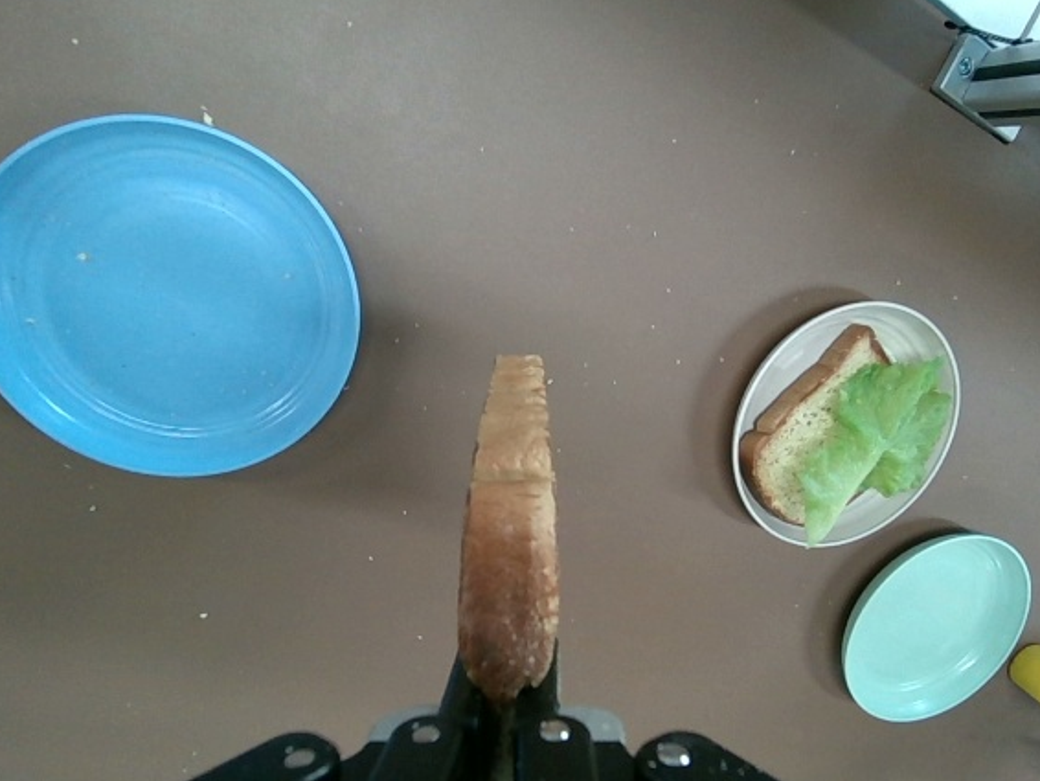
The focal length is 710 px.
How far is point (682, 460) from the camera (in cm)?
53.3
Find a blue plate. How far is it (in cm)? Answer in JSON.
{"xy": [157, 293], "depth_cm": 39.3}
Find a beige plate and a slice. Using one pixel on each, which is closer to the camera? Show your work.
Beige plate: at (825, 335), depth: about 52.0 cm
Slice: at (506, 533), depth: about 14.1 cm
Comparison: 14.1 < 52.0
Closer to the camera: slice
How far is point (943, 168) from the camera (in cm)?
50.9
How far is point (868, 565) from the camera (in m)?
0.619
